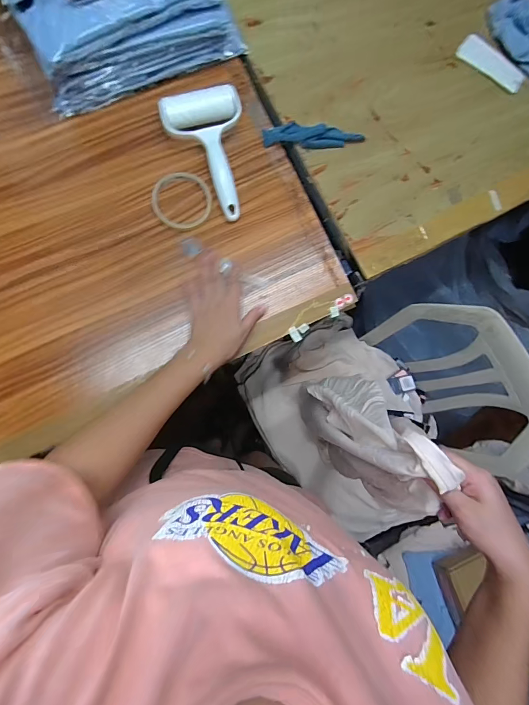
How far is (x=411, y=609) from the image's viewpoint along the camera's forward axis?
24.8 cm

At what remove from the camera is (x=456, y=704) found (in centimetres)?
20.7

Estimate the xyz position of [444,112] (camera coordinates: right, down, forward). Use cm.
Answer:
(30.2, -40.3, 60.7)

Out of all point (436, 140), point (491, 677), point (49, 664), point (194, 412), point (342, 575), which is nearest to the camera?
point (49, 664)

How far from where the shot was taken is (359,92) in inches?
23.09

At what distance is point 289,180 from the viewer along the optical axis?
561mm

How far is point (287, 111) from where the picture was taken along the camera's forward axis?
22.05 inches

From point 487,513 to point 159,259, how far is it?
0.50 m

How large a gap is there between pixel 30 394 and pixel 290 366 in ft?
1.90

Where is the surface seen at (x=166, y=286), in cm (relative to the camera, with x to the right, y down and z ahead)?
(-14.1, -9.5, 52.0)

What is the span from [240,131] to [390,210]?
0.871 feet

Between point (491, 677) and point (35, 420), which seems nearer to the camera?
point (491, 677)

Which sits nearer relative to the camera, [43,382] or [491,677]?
[491,677]

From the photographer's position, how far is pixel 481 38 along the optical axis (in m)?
0.62

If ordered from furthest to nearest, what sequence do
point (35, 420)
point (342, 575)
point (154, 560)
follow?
point (35, 420), point (342, 575), point (154, 560)

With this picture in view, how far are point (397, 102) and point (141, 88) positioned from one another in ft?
1.34

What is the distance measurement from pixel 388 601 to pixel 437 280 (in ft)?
3.29

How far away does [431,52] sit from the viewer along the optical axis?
2.032 feet

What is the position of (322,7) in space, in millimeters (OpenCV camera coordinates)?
(96, -569, 594)

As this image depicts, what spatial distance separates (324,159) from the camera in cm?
56.0

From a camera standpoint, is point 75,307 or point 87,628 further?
point 75,307

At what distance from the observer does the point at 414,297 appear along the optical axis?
44.65 inches

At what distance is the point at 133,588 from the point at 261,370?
774 mm
